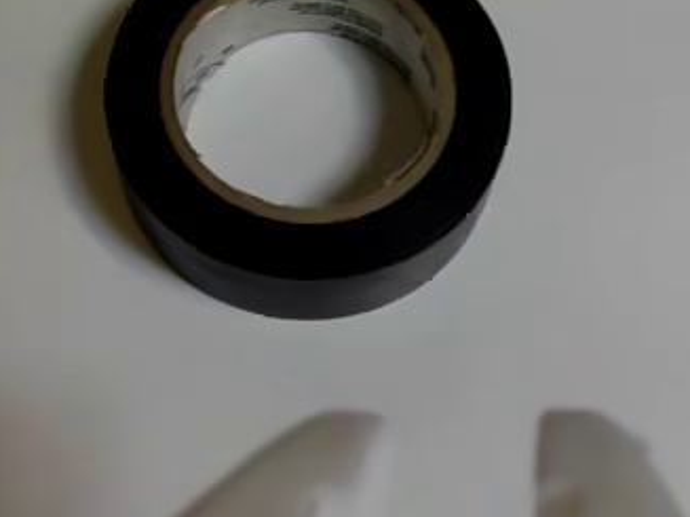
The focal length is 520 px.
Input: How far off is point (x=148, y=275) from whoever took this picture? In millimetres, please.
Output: The camera is 142 millimetres from point (x=148, y=275).
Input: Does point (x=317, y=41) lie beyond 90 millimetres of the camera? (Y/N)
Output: Y.
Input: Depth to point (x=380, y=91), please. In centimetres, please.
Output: Roughly 15.2 centimetres.
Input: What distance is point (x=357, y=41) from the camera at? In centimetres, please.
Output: About 15.7 centimetres from the camera.
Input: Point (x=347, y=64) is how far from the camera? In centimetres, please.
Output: That's 15.6 centimetres.
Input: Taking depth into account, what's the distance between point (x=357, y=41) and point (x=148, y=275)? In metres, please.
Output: Roughly 0.085 metres in a straight line.
